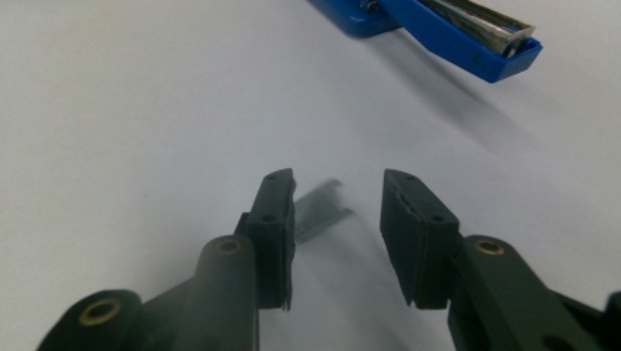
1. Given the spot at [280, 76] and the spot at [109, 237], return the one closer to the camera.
spot at [109, 237]
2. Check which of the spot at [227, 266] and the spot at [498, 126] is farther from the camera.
spot at [498, 126]
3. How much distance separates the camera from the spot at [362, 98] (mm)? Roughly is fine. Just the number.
161
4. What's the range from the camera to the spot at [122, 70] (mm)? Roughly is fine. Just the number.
174
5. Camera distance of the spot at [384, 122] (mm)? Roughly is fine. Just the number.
152
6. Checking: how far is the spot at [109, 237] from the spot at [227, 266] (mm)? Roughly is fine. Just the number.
84
